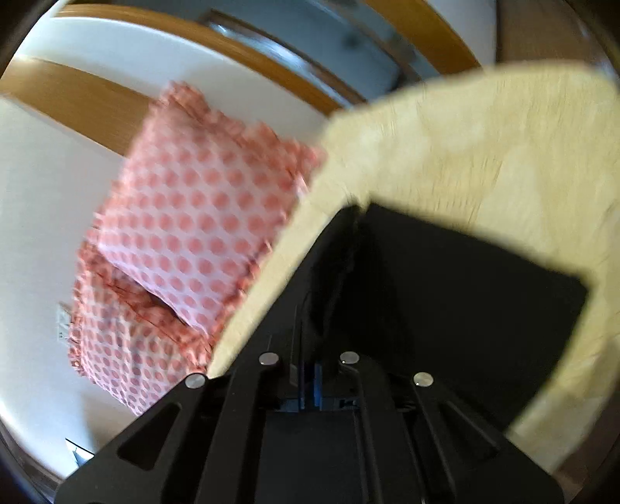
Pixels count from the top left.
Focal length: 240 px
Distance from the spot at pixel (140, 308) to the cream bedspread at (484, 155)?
66.2 cm

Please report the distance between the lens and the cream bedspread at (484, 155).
11.2 cm

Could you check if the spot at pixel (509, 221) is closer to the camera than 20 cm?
yes

